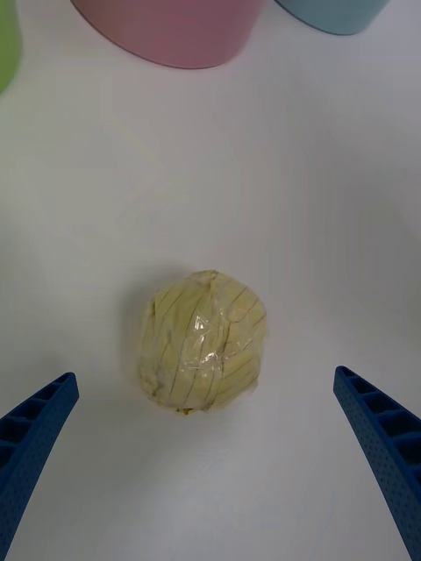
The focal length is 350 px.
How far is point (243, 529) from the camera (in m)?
0.183
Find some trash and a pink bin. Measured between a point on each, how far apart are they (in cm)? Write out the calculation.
Trash: pixel (203, 340), depth ≈ 14.2 cm
Pink bin: pixel (170, 31), depth ≈ 22.2 cm
Offset in the image plane ≈ 18.9 cm
Depth offset = 22.2 − 14.2 = 8.0 cm
Total distance = √(offset in the image plane² + depth offset²) = √(18.9² + 8.0²) = 20.5 cm
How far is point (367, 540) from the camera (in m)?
0.206
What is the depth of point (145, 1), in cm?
20.7
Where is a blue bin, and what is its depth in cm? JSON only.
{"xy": [335, 13], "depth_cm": 30.2}
